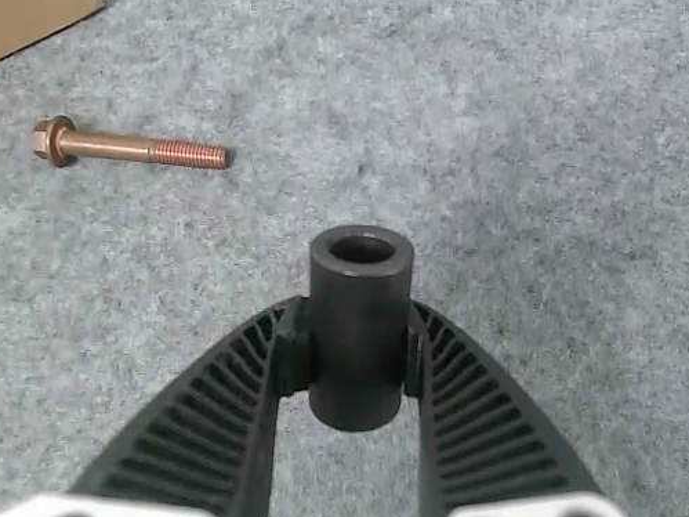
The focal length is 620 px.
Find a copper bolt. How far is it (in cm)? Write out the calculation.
Position in the image: (57, 141)
Edges: (32, 135), (190, 167)
Size in the image = √((190 − 32)² + (167 − 135)²) = 161 px
Physical size ≈ 6.2 cm
Depth = focal length × physical size / size in the image = 620 × 6.2 / 161 = 23.9 cm
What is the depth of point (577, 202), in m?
0.242
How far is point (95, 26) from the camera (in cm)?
28.4
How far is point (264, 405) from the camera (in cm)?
9.8
